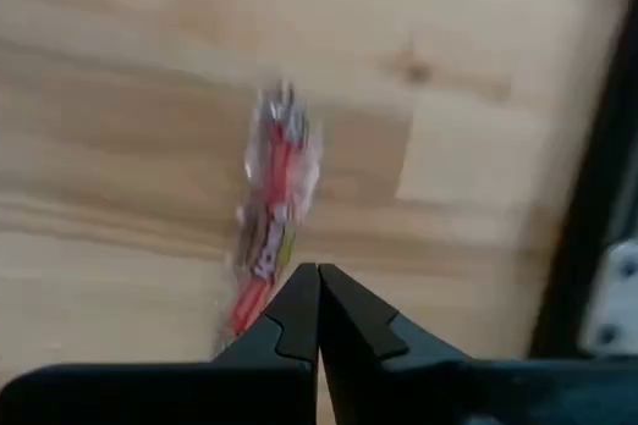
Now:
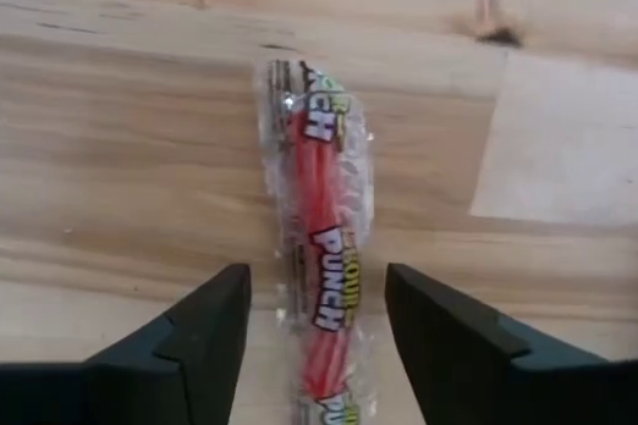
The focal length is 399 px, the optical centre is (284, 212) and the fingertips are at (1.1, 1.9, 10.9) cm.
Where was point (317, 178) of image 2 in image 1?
[281, 169]
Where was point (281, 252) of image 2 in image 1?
[244, 216]
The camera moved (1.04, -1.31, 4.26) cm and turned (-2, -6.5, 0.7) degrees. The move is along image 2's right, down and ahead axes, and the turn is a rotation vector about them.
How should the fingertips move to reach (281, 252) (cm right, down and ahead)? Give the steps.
Match in image 1: (244, 216)
Lens distortion: small
Corrected for the turn = (244, 216) rotated by (2, 6.5, -0.7) degrees = (289, 202)
Parallax in y = 202 - 252 = -50 px
Pixels from centre = 202 - 212 = -10 px
Depth = (focal length * move down - pixels from centre * move ahead) / parallax = (399 * (-1.31) - (-10) * 4.26) / (-50) = (-522.69 - (-42.6)) / (-50) = -480.09 / (-50) = 9.6 cm
Right of the camera = (x - centre x) * depth / focal length = (281 - 284) * 9.6 / 399 = -0.1 cm
Down from the camera = (y - centre y) * depth / focal length = (252 - 212) * 9.6 / 399 = 1.0 cm
Offset = (right, down, depth) - fingertips = (-0.1, 1.0, 9.6) - (1.1, 1.9, 10.9) = (-1.2, -0.9, -1.3) cm
Is that point where the fingertips would close? maybe
